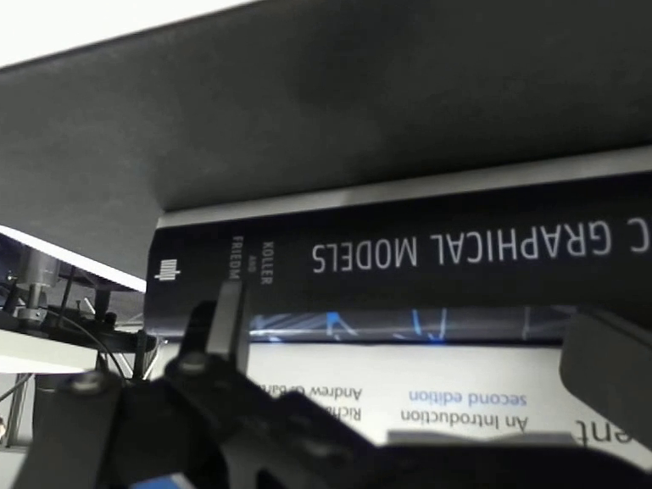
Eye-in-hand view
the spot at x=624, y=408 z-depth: 137 mm
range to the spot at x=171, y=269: 200 mm
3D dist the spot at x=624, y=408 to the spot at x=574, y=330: 20 mm
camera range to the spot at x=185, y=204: 204 mm
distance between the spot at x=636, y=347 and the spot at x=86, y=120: 143 mm
